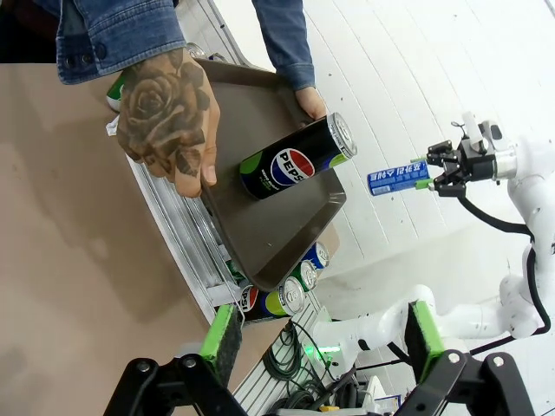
Report the depth value at the spot at pixel (380, 74).
5 feet
Is the spot at pixel (498, 332) nearer to the point the photo was taken from than the spot at pixel (434, 74)? (Y/N)
Y
Could you estimate how far the spot at pixel (73, 256) is from the camera?
1 foot
Can you tell me which is farther away, the spot at pixel (250, 232) or the spot at pixel (355, 79)?
the spot at pixel (355, 79)
What depth does the camera see the spot at pixel (489, 242) at?
5 feet
